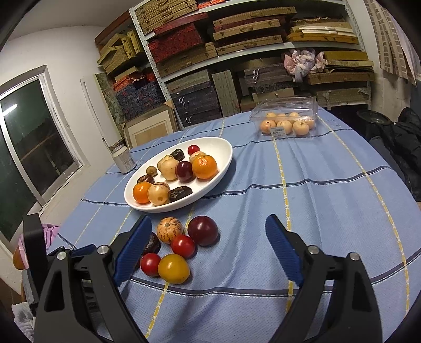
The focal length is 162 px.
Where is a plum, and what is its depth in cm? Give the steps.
Position in the image: (203, 230)
Edge pixels: (193, 240), (215, 222)
Size in the image = √((215 − 193)² + (240 − 222)²) = 28 px
Real size ≈ 3.6 cm
Depth = focal length × real size ÷ size in the image = 162 × 3.6 ÷ 28 = 20.8 cm
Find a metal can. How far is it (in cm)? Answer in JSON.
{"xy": [122, 160], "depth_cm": 49.7}
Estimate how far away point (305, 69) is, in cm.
82.4
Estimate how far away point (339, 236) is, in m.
0.134
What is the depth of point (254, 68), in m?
1.043
